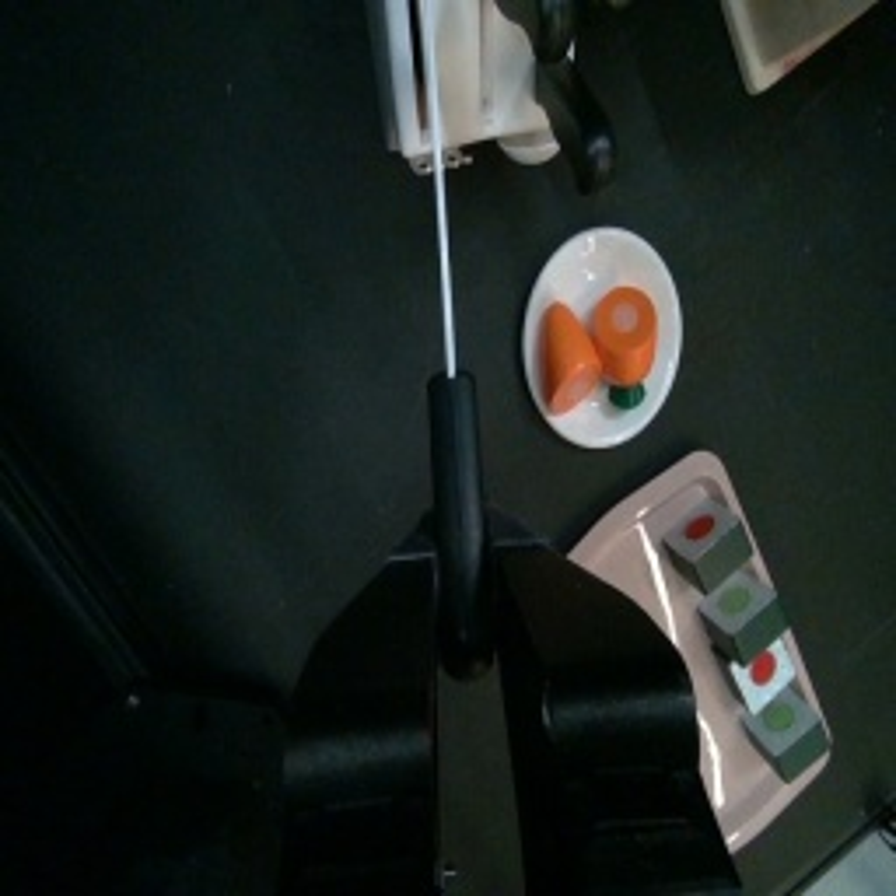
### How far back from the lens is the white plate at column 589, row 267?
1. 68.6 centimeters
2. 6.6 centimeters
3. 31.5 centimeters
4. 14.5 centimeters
3. 31.5 centimeters

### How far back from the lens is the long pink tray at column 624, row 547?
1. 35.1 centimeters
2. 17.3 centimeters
1. 35.1 centimeters

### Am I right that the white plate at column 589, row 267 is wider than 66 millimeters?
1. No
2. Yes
2. Yes

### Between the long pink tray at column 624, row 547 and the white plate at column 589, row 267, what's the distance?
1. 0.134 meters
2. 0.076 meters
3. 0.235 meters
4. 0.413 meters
1. 0.134 meters

